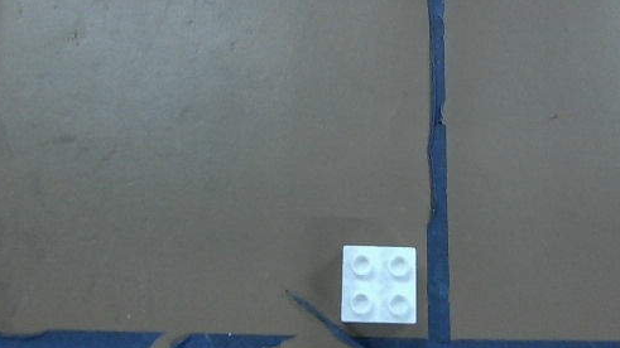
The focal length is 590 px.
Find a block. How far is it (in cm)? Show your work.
Position in the image: (378, 272)
Edge pixels: (378, 321), (380, 247)
Span in the image = √((380 - 378)² + (321 - 247)²) = 74 px
Physical span ≈ 3.1 cm
Distance = focal length × physical span / span in the image = 590 × 3.1 / 74 = 24.7 cm
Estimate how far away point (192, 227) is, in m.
0.276
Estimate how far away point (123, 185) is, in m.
0.280
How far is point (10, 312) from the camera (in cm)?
26.5
